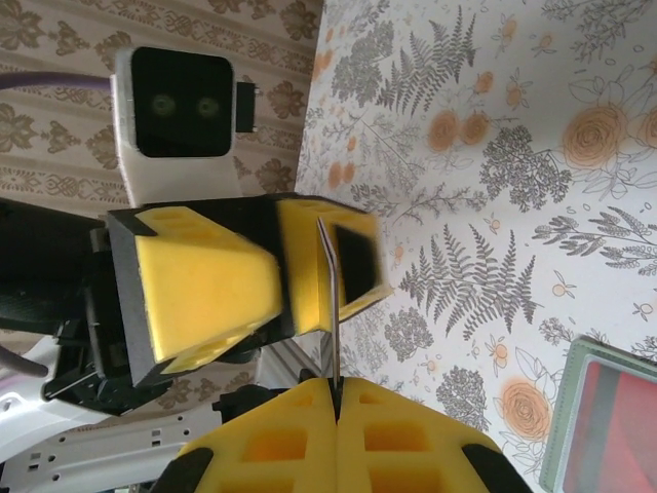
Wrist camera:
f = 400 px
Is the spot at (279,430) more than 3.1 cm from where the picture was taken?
yes
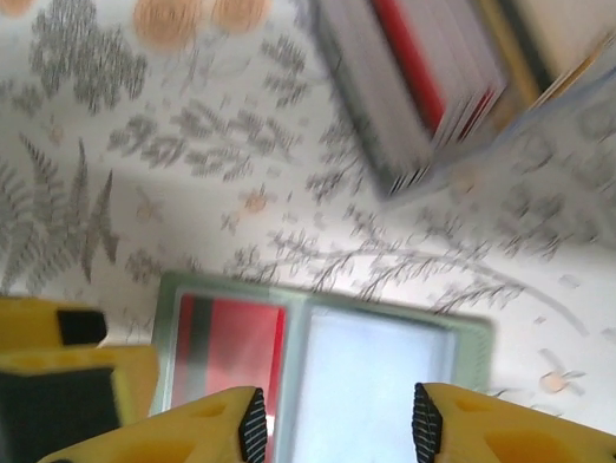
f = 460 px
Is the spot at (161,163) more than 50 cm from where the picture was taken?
no
